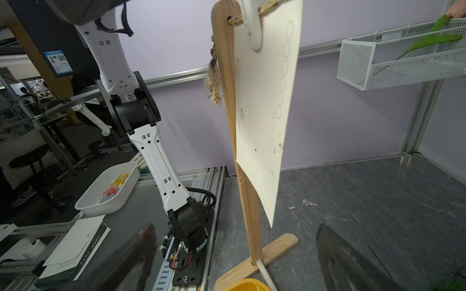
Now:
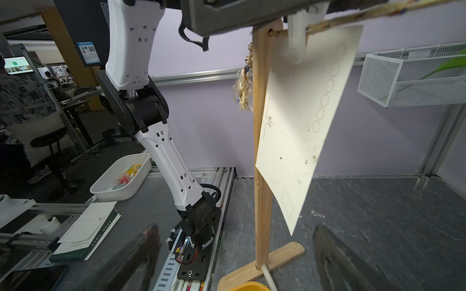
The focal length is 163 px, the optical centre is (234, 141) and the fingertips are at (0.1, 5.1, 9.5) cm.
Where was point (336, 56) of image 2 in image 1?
[286, 35]
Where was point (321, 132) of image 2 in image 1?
[283, 118]
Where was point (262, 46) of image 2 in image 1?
[223, 36]
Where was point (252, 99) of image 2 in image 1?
[221, 92]
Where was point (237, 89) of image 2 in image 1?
[207, 84]
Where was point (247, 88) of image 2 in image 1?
[217, 82]
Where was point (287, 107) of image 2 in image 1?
[254, 96]
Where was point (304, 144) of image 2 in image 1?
[272, 133]
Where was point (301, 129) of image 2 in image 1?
[268, 117]
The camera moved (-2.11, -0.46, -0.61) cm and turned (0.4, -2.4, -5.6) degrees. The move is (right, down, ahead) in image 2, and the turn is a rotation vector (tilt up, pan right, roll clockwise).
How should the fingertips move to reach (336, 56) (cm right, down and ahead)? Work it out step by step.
Match in image 1: (286, 35)
Lens distortion: small
Corrected for the turn = (286, 35) rotated by (-0.4, 2.4, 5.6) degrees = (304, 41)
Parallax in x = 304 - 336 = -32 px
Pixels from centre = 304 - 234 = 70 px
Depth = (focal length * move right - pixels from centre * move ahead) / parallax = (163 * (-2.11) - 70 * (-0.61)) / (-32) = (-343.93 - (-42.7)) / (-32) = -301.23 / (-32) = 9.4 cm
Right of the camera ~ 5.9 cm
Down from the camera ~ -4.6 cm
Offset = (right, down, depth) - fingertips = (5.9, -4.6, 9.4) - (0.1, 5.1, 9.5) = (5.8, -9.7, -0.1) cm
Between the fingers? no
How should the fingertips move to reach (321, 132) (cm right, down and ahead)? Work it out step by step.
Match in image 1: (283, 118)
Lens distortion: small
Corrected for the turn = (283, 118) rotated by (-0.4, 2.4, 5.6) degrees = (292, 124)
Parallax in x = 292 - 321 = -29 px
Pixels from centre = 292 - 234 = 58 px
Depth = (focal length * move right - pixels from centre * move ahead) / parallax = (163 * (-2.11) - 58 * (-0.61)) / (-29) = (-343.93 - (-35.38)) / (-29) = -308.55 / (-29) = 10.6 cm
Right of the camera = (x - centre x) * depth / focal length = (321 - 234) * 10.6 / 163 = 5.7 cm
Down from the camera = (y - centre y) * depth / focal length = (132 - 141) * 10.6 / 163 = -0.6 cm
Offset = (right, down, depth) - fingertips = (5.7, -0.6, 10.6) - (0.1, 5.1, 9.5) = (5.6, -5.7, 1.1) cm
Between the fingers? no
